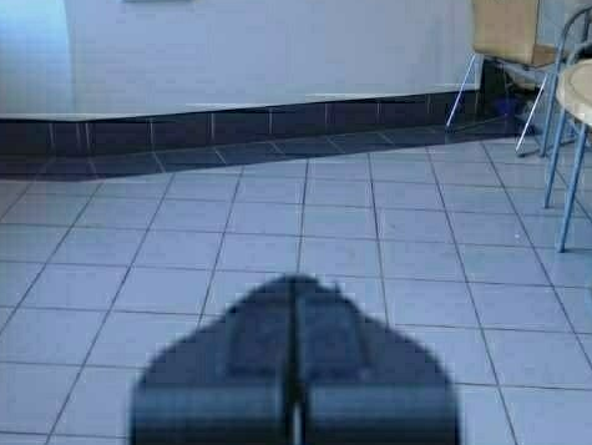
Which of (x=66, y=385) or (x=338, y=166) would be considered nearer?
(x=66, y=385)

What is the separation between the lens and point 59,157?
3322 mm

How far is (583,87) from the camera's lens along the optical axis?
222.0 cm

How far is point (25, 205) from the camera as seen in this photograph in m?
2.953

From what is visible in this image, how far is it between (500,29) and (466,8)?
0.747 ft

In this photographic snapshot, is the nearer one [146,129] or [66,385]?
[66,385]

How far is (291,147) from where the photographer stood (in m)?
3.487

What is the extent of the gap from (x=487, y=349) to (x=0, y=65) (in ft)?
6.898

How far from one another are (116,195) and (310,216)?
28.37 inches

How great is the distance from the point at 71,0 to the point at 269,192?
100.8cm

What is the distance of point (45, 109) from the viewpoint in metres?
3.247

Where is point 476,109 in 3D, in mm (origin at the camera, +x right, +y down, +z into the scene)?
(822, -517, 3805)

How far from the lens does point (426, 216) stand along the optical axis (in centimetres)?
294.1

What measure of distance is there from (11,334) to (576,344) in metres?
1.524

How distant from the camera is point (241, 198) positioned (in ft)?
9.973

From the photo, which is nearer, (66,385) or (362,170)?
(66,385)

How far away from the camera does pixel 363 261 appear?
103.67 inches

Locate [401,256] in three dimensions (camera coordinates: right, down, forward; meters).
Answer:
(0.341, 0.108, 2.672)

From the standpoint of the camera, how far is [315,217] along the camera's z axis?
2915 millimetres

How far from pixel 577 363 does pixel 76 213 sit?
1724mm

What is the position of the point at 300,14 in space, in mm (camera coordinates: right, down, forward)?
(20, -829, 3357)
